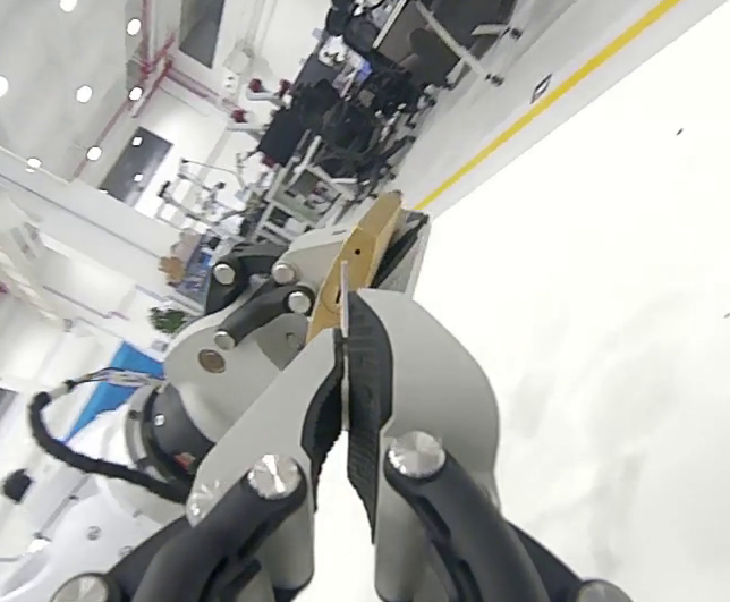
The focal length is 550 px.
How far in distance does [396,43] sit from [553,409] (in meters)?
3.374

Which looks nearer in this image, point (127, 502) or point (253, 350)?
point (253, 350)

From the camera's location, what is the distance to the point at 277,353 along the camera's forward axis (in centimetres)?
20.5

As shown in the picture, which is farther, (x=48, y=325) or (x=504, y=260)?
(x=48, y=325)

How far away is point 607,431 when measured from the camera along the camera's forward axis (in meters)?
0.275

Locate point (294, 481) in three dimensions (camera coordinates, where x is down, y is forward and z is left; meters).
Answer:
(0.027, 0.082, 0.010)

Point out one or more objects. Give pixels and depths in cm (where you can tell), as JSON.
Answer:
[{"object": "thin key", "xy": [345, 304]}, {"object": "brass padlock", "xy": [378, 234], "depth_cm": 16.1}]

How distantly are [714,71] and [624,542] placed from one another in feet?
0.885

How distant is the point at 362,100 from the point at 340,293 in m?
4.303

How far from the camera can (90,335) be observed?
19.101ft

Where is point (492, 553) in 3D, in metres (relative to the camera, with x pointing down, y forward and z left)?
(0.034, 0.072, -0.017)

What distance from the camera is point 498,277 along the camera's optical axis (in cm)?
44.7

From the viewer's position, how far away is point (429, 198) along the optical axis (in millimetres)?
3186

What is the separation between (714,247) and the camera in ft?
0.883

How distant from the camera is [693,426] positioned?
0.235m

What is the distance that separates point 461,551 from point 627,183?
0.338 metres

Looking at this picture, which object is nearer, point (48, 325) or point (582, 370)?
point (582, 370)

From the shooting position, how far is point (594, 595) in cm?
7.1
